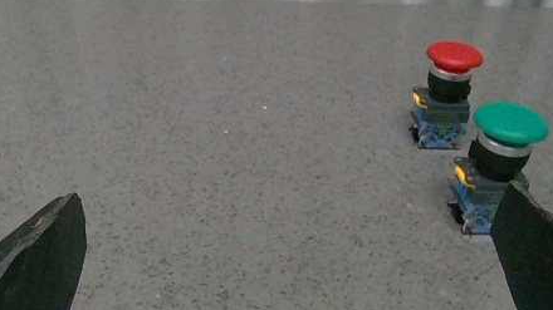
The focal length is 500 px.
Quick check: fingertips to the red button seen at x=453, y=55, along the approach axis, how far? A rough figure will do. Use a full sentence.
The approach depth from the fingertips to the red button seen at x=453, y=55 is about 24 cm.
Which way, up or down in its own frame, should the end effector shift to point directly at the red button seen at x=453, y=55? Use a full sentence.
In the end effector's frame, pointing straight at the red button seen at x=453, y=55 requires the gripper to move down.
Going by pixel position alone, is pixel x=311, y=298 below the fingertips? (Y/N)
Y.
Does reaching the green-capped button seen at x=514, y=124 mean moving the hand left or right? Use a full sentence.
From the hand's current position, the green-capped button seen at x=514, y=124 is to the right.
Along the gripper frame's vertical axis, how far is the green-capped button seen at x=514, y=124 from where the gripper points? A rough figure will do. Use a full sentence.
The gripper's vertical error to the green-capped button seen at x=514, y=124, expressed in its own frame, is 8 cm down.
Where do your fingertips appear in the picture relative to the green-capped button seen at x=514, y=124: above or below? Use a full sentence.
In the picture, the fingertips are below the green-capped button seen at x=514, y=124.
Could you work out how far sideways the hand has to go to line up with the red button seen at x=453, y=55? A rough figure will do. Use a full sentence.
The lateral offset of the red button seen at x=453, y=55 from the gripper fingertips is 14 cm to the right.
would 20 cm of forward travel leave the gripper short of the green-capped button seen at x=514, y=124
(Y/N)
N.
